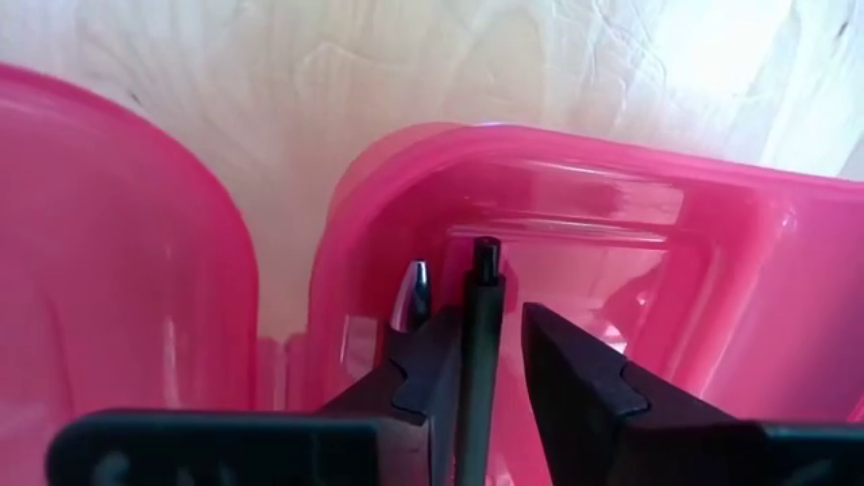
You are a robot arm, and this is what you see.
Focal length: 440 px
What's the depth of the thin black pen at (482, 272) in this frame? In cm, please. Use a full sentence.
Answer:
The range from the camera to the thin black pen at (482, 272) is 10.2 cm.
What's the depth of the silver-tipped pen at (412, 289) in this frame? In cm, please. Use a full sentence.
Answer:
The range from the camera to the silver-tipped pen at (412, 289) is 10.2 cm.
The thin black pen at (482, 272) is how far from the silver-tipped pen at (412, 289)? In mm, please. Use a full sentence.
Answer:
Measured point to point, the silver-tipped pen at (412, 289) and the thin black pen at (482, 272) are 17 mm apart.
